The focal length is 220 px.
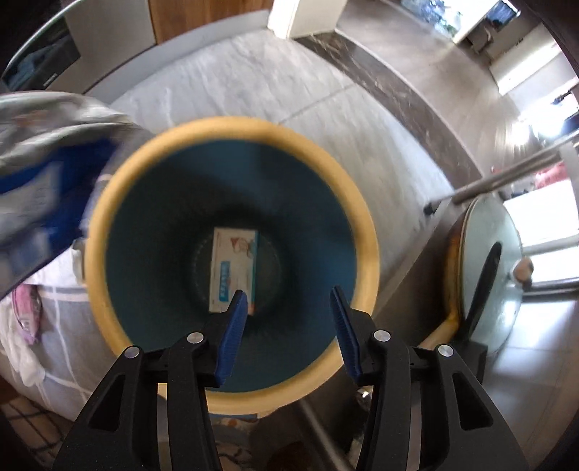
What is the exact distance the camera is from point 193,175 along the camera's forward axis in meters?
0.216

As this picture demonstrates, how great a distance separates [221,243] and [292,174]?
0.698ft

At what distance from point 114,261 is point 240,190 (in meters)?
0.175

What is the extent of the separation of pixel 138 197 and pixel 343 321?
0.200m

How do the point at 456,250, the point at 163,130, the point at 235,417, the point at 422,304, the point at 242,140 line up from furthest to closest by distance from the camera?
the point at 163,130 → the point at 422,304 → the point at 456,250 → the point at 242,140 → the point at 235,417

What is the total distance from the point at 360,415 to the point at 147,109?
0.800 meters

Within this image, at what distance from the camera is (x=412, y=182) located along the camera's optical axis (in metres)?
0.528

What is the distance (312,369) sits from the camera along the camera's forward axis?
0.158m

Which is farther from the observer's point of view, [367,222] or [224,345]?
[367,222]

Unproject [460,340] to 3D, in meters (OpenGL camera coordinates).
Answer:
(0.255, -0.151, -0.233)

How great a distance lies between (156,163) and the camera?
0.545 ft

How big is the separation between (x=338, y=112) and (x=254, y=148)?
0.450 metres

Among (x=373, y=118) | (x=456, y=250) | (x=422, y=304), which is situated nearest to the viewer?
(x=456, y=250)

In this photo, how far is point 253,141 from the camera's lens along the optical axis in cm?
18.7

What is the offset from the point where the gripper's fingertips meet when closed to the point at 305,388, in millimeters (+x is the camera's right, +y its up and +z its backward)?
(11, -81, -19)

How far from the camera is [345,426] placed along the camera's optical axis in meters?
0.243

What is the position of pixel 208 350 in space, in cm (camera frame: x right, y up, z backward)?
(-3.0, -4.1, -7.1)

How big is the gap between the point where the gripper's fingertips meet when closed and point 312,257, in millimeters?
142

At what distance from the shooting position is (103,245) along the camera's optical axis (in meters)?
0.142

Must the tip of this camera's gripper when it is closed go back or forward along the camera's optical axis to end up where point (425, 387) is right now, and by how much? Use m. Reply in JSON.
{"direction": "back", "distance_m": 0.072}

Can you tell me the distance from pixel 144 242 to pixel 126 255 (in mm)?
32

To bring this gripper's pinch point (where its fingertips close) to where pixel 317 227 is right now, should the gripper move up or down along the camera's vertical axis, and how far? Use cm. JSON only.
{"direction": "up", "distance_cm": 5.0}

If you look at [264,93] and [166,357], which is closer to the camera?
[166,357]

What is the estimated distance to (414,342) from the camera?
32.7 centimetres

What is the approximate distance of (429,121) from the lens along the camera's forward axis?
0.610 m

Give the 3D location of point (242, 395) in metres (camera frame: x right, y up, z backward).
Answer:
(-0.038, -0.126, -0.146)
